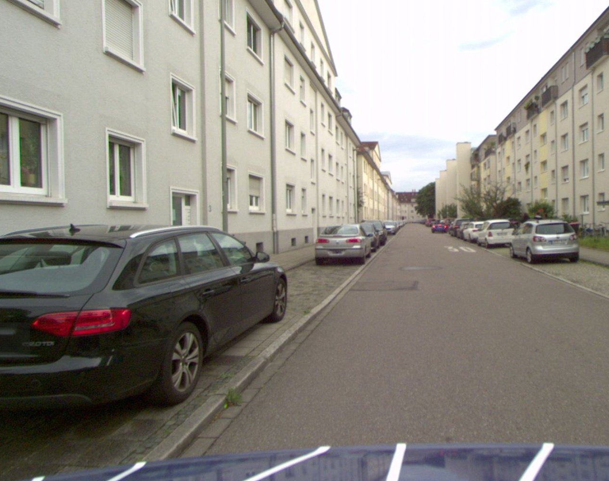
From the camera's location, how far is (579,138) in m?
29.8

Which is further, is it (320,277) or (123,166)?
(320,277)

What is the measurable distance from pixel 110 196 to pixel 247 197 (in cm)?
697

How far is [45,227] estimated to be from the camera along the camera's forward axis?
8.44 m

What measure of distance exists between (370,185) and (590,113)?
124 feet

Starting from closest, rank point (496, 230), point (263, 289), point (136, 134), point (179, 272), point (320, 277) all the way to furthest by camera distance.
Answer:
point (179, 272) < point (263, 289) < point (136, 134) < point (320, 277) < point (496, 230)

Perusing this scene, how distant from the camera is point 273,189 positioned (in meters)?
19.7

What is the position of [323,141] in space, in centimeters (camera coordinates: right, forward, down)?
(153, 2935, -661)

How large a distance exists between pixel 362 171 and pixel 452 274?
44262mm

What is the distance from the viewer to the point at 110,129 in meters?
9.93

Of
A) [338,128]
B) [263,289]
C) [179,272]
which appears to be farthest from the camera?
[338,128]

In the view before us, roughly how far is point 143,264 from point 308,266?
1226 cm

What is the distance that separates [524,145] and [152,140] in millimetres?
46286

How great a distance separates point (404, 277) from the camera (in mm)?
12200

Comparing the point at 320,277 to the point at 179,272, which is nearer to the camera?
the point at 179,272

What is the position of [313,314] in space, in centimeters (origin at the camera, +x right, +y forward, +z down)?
(24, 796, 131)

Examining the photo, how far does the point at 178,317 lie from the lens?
12.9ft

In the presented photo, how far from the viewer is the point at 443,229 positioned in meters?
49.8

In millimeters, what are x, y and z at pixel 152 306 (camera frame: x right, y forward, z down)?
(-1087, 3672, 498)

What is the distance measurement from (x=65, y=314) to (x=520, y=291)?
8.89 meters

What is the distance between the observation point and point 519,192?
49.0 m

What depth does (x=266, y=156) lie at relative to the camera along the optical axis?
19050 millimetres
